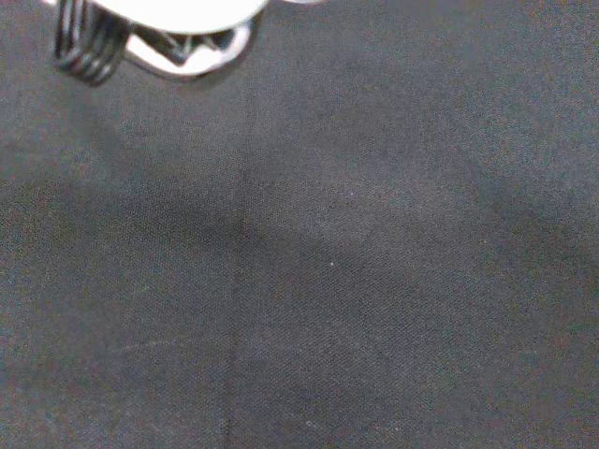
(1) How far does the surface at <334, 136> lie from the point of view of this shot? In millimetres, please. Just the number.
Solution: 213
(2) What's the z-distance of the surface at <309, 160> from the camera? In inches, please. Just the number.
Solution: 8.1
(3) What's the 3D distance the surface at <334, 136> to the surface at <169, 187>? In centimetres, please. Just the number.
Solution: 6.3
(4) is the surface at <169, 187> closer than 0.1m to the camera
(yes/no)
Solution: No.
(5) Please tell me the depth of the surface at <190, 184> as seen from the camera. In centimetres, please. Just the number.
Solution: 19.4
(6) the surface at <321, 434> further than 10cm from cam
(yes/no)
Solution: Yes.
